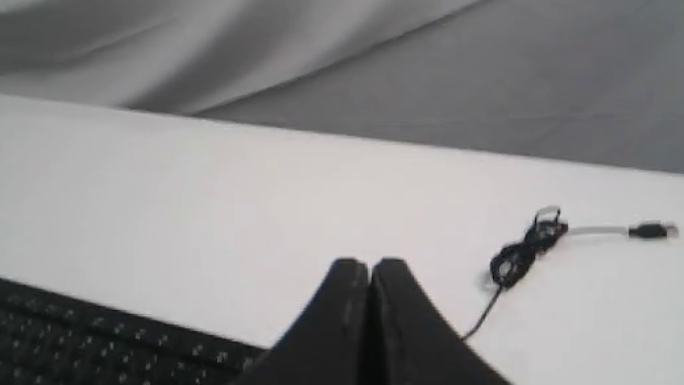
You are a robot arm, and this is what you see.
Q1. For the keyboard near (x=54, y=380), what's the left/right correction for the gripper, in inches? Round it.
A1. left by 7 inches

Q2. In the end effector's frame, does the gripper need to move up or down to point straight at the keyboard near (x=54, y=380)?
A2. down

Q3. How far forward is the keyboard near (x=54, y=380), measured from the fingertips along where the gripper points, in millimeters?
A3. 234 millimeters

